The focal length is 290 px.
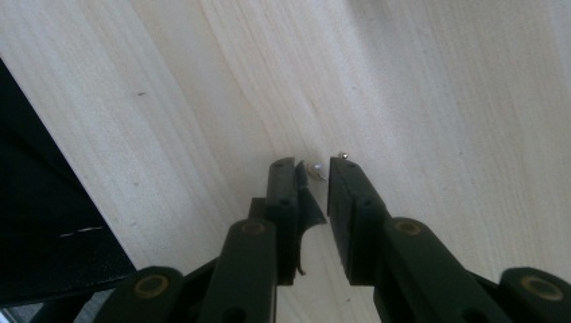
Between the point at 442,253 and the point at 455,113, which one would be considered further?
the point at 455,113

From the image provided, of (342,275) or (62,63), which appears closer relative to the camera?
(62,63)

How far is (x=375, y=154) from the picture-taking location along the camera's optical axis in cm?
12.0

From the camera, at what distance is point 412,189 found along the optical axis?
12.4 centimetres

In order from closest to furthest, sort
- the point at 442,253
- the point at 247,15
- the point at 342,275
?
the point at 442,253 → the point at 247,15 → the point at 342,275

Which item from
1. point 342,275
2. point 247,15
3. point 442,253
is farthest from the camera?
point 342,275

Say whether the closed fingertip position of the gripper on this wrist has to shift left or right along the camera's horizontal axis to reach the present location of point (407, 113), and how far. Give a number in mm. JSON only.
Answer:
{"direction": "right", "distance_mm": 40}

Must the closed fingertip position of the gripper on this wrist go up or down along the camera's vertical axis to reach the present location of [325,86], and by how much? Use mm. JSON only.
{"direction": "up", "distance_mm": 35}

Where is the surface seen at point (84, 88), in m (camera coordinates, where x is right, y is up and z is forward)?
(-0.075, 0.027, 0.109)

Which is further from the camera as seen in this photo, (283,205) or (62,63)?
(62,63)

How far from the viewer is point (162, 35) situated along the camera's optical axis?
10.6 cm

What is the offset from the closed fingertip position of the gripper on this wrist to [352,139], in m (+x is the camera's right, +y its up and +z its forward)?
(0.018, 0.015, 0.006)

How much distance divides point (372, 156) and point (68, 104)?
120 mm

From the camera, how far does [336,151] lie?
0.119m

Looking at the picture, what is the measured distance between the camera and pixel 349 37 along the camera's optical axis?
0.360ft

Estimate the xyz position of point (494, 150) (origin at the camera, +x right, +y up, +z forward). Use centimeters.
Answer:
(8.8, 0.5, 12.2)

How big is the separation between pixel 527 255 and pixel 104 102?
0.632 feet

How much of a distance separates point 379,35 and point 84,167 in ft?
0.411

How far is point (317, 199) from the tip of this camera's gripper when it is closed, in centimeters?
1.1

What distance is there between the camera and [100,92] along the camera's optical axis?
109 millimetres

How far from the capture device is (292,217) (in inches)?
2.85

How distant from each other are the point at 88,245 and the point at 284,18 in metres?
0.197

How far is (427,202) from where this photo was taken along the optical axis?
0.411ft

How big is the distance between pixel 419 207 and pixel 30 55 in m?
0.162

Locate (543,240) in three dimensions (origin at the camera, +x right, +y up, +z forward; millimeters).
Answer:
(118, -36, 132)

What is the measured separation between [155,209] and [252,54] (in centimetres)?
7.3

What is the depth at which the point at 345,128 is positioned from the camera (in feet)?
0.383
